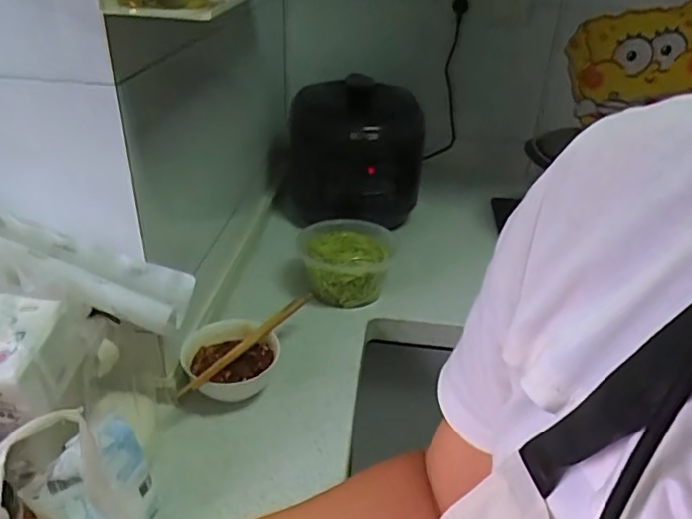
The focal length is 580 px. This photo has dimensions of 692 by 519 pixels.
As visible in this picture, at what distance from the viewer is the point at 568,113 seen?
1333mm

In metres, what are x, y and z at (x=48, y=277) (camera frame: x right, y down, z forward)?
(-0.312, 0.019, 0.608)

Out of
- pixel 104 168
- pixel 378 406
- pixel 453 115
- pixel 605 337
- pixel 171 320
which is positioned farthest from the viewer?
pixel 453 115

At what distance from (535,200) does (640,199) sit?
0.166ft

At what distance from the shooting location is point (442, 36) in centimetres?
122.7

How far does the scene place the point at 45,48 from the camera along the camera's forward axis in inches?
19.64

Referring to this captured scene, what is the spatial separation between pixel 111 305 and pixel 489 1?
40.17 inches

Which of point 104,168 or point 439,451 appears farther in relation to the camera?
point 104,168

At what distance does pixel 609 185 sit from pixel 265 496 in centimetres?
56.7

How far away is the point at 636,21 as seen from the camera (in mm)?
1202

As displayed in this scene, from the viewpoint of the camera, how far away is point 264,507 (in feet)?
2.16

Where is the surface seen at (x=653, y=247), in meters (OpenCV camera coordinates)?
(0.113, -0.005, 0.213)

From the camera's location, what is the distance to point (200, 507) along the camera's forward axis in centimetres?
64.9

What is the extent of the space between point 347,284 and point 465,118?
22.84 inches

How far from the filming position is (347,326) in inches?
36.65

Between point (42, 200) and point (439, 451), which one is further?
point (42, 200)

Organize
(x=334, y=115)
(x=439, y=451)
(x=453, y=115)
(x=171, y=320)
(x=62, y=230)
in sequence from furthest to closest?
(x=453, y=115)
(x=334, y=115)
(x=62, y=230)
(x=171, y=320)
(x=439, y=451)

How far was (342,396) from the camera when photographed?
2.586 feet

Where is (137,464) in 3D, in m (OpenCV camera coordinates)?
(-0.204, 0.201, 0.566)

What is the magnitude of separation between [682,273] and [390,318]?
75.8cm

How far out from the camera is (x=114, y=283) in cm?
62.6

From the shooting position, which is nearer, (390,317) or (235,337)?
(235,337)

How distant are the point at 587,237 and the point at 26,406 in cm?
48.2
